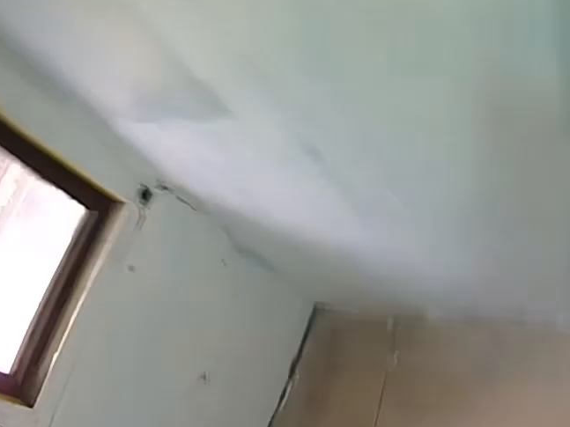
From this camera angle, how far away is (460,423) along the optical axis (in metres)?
1.442

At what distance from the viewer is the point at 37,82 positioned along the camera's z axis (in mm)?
935

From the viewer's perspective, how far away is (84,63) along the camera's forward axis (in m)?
0.865

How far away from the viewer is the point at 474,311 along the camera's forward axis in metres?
1.396

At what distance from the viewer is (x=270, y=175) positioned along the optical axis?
1075 mm

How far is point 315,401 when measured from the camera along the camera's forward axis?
1.624 meters

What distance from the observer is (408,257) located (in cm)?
124.6

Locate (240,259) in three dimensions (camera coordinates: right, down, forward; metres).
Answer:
(-0.118, 0.124, 1.441)

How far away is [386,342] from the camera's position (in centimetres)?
160.7

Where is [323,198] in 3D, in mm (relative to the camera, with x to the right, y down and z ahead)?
(79, -31, 1110)

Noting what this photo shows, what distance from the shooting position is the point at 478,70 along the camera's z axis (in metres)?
0.641

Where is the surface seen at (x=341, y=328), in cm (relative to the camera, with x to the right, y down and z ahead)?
(18.2, 36.7, 170.8)
